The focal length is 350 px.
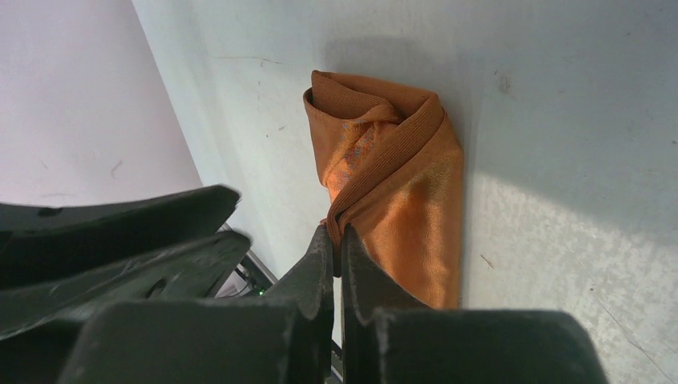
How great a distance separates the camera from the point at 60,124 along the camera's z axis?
1.761 feet

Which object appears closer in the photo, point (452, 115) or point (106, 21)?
point (452, 115)

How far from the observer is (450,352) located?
0.030 m

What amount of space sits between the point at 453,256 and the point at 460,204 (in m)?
0.026

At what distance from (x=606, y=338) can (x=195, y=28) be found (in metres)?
0.364

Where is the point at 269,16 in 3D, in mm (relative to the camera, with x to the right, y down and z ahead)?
(-44, -107, 208)

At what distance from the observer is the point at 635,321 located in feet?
0.365

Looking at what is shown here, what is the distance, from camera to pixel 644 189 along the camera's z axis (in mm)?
94

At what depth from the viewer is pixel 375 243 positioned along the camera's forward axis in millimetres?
171

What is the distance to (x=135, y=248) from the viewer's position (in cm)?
16.0

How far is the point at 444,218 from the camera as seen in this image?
145 millimetres

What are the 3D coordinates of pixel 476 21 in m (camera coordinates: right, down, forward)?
(0.044, -0.055, 0.110)

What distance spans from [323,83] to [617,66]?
115 mm

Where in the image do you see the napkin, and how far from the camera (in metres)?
(400,185), 0.129 metres

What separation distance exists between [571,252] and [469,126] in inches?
2.23

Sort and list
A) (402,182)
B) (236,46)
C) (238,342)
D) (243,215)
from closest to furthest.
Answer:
(238,342) < (402,182) < (236,46) < (243,215)

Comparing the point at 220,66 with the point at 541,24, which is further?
the point at 220,66

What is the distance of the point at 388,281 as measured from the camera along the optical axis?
0.087 metres
